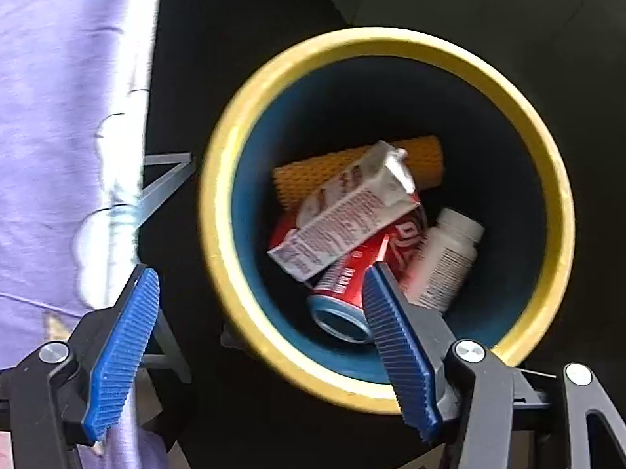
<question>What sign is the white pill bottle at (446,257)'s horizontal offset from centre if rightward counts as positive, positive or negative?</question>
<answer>Positive</answer>
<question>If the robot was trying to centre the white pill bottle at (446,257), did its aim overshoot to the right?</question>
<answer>No</answer>
